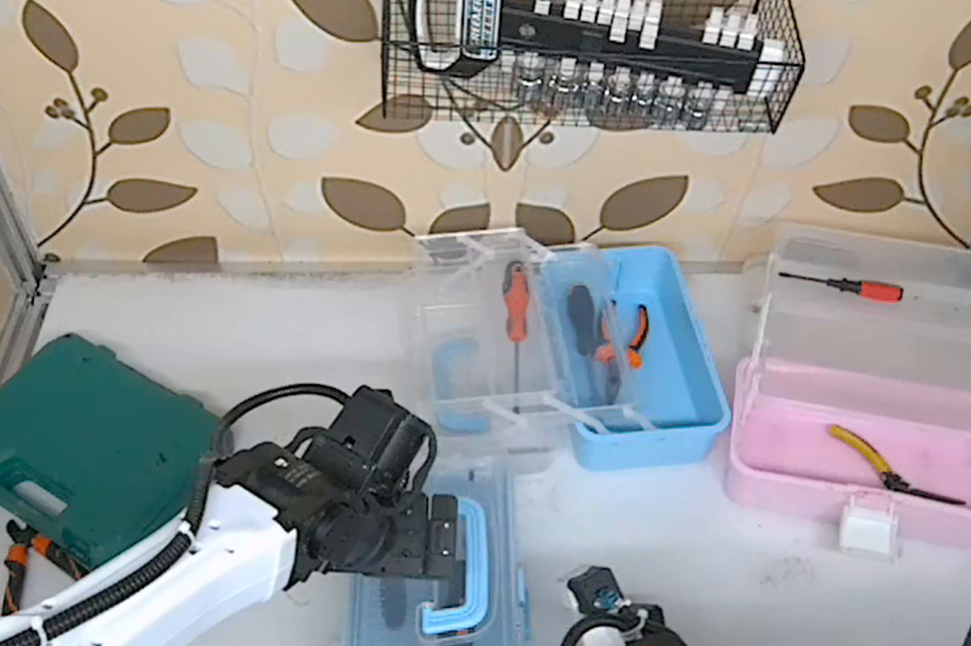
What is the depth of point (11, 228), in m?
1.201
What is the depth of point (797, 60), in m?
0.840
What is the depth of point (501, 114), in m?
1.117
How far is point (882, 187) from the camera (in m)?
1.166
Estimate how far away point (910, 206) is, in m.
1.188
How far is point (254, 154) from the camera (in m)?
1.132
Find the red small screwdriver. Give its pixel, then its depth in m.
(886, 292), 1.042 m
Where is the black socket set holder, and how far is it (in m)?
(465, 23), 0.880 m
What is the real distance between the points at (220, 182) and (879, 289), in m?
0.737
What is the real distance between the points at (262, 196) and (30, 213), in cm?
28.7
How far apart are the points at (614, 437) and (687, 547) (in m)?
0.129
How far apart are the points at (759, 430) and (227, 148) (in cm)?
66.8
